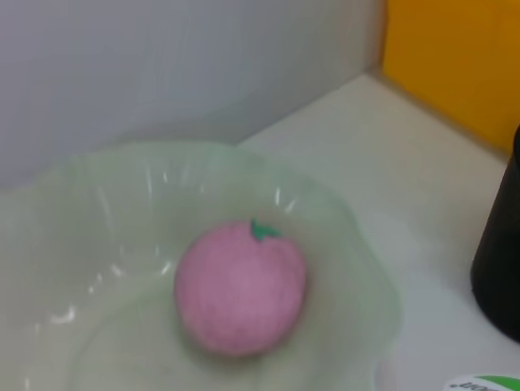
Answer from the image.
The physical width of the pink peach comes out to 6.3 centimeters.
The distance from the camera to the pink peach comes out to 29.7 centimeters.
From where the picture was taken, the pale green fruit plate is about 32.9 centimeters away.
